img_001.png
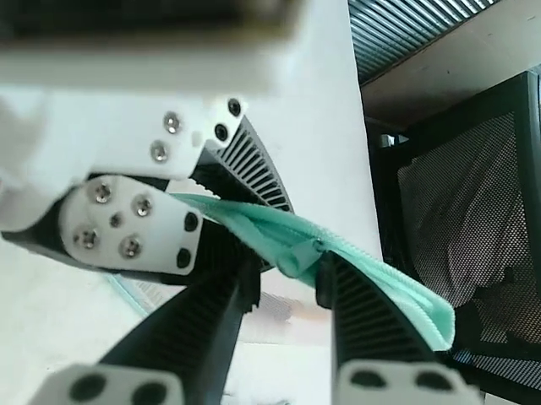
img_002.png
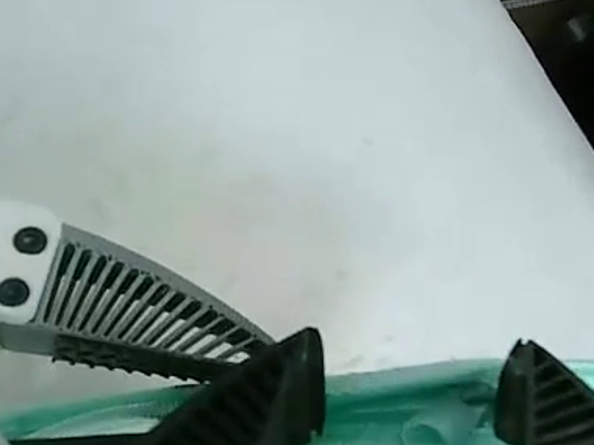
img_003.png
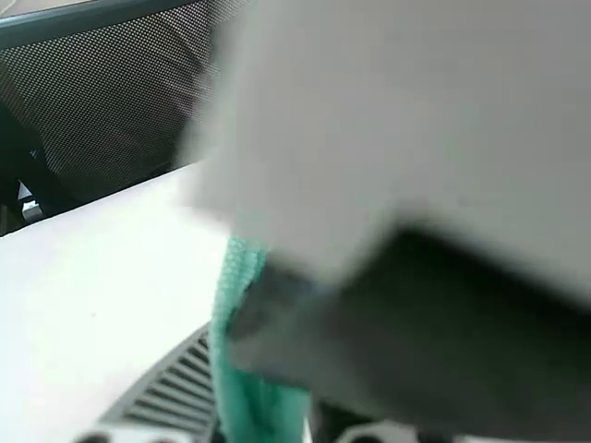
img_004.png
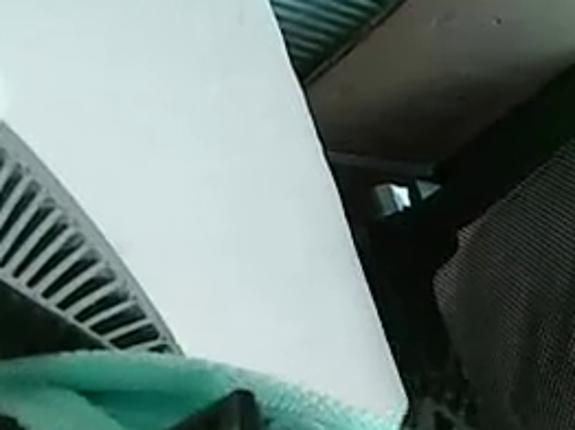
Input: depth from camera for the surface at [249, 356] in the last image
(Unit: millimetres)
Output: 416
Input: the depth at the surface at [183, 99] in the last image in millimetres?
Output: 442
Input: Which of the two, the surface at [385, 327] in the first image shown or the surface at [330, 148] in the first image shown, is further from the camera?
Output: surface at [330, 148] in the first image shown
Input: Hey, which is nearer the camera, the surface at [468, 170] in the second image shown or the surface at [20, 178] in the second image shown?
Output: surface at [20, 178] in the second image shown
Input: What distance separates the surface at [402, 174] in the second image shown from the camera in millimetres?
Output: 414
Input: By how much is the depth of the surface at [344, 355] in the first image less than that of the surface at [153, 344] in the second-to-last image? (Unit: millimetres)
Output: 193
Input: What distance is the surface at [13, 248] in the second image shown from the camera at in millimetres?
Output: 149
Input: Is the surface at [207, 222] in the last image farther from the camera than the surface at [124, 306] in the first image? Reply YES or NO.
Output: YES
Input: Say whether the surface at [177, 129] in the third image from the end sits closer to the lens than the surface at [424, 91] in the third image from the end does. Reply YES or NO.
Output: YES
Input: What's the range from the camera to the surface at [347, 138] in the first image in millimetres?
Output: 488
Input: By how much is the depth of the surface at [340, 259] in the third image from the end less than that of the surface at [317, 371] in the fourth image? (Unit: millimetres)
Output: 65
